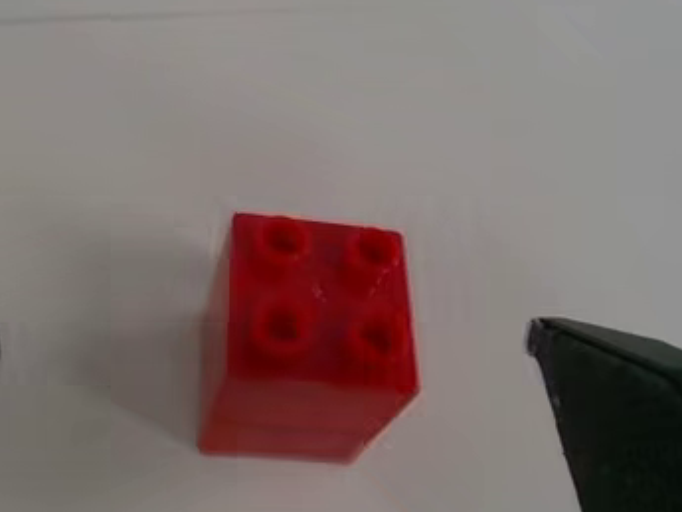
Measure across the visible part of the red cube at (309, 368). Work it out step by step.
Physical size ≈ 4.5 cm
Edges: (304, 457), (319, 222)
Apparent size = sqrt((319 - 304)^2 + (457 - 222)^2) = 235 px
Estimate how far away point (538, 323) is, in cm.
10.4
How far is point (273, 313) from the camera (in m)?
0.128
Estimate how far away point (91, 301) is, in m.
0.170
